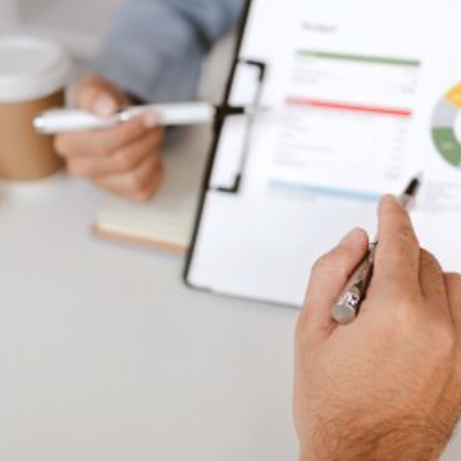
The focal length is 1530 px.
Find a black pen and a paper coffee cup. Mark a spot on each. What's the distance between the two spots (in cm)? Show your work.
Black pen: pixel (365, 268), depth ≈ 86.5 cm
Paper coffee cup: pixel (15, 100), depth ≈ 107.7 cm
Difference in the image plane ≈ 25.2 cm
Depth difference = 107.7 - 86.5 = 21.2 cm
Total distance = √(difference in the image plane² + depth difference²) = √(25.2² + 21.2²) = 32.9 cm
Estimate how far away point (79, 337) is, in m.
0.961
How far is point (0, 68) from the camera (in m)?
1.092
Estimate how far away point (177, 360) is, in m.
0.943
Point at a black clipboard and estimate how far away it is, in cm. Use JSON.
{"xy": [270, 104], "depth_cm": 101.2}
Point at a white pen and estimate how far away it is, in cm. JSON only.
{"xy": [130, 113], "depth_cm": 106.0}
